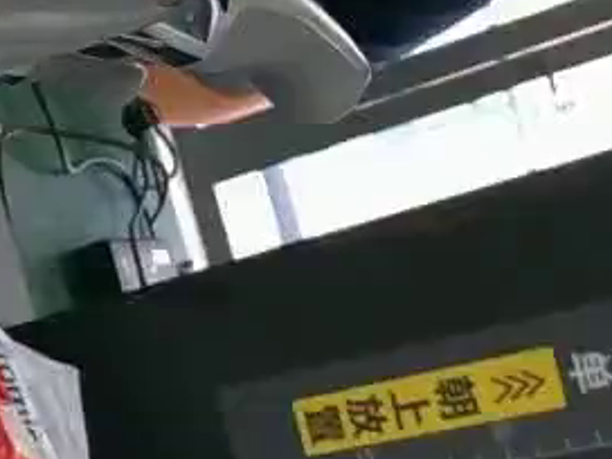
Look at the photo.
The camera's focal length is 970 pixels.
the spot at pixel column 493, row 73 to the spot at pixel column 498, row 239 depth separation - 313 centimetres
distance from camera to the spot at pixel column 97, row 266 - 61 centimetres
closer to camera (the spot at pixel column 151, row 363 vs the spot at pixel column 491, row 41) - the spot at pixel column 151, row 363
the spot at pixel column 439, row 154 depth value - 355 centimetres
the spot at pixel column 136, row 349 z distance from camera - 41 centimetres
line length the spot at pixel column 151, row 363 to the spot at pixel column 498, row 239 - 15 centimetres
